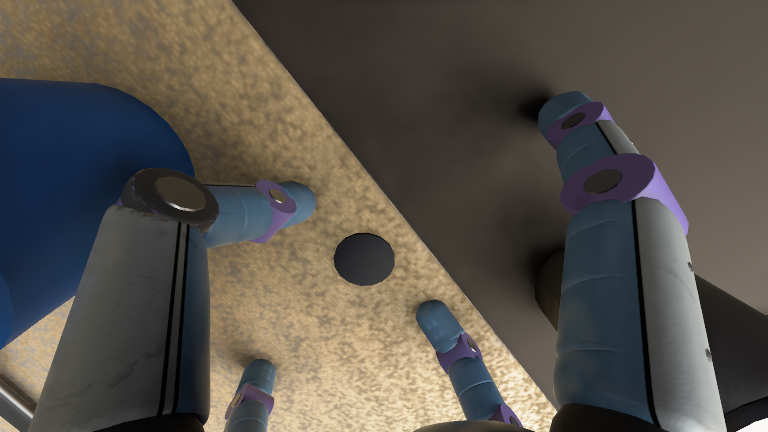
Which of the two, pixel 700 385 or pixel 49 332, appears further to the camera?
pixel 49 332

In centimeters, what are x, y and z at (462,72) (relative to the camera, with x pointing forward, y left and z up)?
(13.1, -3.7, 6.8)

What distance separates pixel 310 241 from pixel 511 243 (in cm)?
12.0

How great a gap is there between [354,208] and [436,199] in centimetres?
4.6

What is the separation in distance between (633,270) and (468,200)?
0.343 feet

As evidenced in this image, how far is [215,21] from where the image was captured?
11.5 centimetres

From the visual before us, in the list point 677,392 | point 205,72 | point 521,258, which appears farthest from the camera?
point 521,258

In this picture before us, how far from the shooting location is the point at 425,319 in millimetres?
169

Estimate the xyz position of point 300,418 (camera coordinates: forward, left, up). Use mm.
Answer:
(226, 68, -165)

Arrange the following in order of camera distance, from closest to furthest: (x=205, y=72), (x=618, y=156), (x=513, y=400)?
(x=618, y=156) < (x=205, y=72) < (x=513, y=400)

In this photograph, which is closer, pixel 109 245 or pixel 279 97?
pixel 109 245

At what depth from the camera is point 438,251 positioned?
6.74 inches

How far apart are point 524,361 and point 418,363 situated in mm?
83

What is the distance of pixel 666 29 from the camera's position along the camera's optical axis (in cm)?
12.5

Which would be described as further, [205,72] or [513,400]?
[513,400]

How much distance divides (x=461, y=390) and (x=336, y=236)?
0.349 feet

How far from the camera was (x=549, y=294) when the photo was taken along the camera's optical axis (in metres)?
0.166

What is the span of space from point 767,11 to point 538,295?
167mm

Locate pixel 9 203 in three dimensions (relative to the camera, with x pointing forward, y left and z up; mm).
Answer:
(70, 95, 3)

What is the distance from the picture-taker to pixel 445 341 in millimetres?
163

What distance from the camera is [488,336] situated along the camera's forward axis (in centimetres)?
19.0

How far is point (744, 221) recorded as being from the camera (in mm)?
164

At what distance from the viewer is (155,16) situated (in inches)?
4.51
